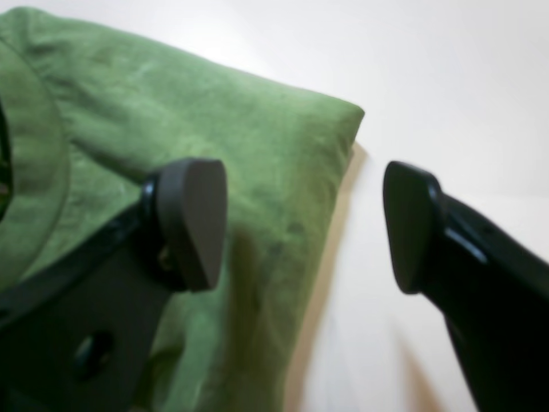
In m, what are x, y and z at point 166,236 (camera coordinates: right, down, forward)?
(-0.026, 0.007, 0.079)

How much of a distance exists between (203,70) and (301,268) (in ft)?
0.411

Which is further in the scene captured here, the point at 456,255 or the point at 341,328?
the point at 341,328

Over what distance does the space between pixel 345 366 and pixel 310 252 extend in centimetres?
7.6

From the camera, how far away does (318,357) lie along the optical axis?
181 mm

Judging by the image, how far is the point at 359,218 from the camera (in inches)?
7.88

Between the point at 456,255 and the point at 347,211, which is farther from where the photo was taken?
the point at 347,211

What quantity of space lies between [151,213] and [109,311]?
0.023 m

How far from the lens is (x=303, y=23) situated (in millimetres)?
236

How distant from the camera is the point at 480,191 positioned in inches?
7.90

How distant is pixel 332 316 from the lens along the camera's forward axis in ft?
0.610

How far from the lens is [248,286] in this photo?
0.154 metres

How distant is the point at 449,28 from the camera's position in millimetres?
229

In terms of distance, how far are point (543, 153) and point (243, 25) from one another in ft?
0.779

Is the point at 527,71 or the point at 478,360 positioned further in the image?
the point at 527,71

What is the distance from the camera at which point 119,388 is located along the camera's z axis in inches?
2.83

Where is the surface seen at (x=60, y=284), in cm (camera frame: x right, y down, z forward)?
(-3.9, 1.4, 6.1)

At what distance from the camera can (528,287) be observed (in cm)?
5.1

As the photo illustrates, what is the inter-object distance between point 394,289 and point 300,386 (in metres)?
0.079

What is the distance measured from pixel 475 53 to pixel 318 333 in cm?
23.4

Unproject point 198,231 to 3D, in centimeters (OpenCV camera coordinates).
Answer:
(-2.0, 0.7, 8.5)
